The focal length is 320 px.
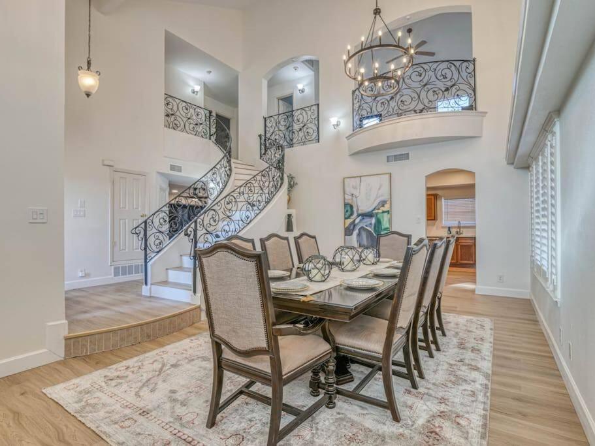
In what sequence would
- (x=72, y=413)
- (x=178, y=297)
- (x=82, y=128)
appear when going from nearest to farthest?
(x=72, y=413), (x=178, y=297), (x=82, y=128)

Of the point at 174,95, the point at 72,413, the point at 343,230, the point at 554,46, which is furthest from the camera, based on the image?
the point at 174,95

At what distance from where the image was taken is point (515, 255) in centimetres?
517

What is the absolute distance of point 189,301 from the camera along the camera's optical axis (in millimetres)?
4206

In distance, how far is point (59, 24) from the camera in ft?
9.69

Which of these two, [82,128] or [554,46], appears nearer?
[554,46]

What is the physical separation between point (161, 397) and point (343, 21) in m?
7.56

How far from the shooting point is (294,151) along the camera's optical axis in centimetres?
750

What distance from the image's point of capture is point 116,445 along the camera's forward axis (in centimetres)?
174

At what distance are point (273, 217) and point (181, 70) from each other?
18.0ft

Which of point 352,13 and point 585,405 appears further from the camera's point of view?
point 352,13

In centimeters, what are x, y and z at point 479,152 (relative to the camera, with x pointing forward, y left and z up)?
(540, -309, 119)

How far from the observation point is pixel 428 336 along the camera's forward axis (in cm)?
295

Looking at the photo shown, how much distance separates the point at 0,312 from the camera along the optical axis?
8.43 feet

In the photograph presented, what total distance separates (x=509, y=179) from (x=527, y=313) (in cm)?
219

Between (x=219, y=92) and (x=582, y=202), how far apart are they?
9.99m

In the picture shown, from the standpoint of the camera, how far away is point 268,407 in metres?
2.10

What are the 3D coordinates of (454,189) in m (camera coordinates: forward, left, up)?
(9.51, -4.70, 0.99)

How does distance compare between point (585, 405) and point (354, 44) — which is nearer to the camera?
point (585, 405)

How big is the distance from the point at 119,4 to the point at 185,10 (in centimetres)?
222

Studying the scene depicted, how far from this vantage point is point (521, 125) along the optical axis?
3.25 meters

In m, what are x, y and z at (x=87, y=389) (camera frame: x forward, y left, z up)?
(2.35, 1.55, -1.22)

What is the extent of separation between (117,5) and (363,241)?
6123 mm
